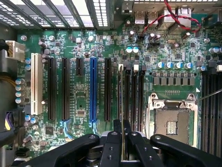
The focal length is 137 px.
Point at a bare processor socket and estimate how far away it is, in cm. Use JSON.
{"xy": [171, 122], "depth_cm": 20.1}
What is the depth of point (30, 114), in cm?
20.0
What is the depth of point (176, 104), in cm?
20.0
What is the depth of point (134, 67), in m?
0.183
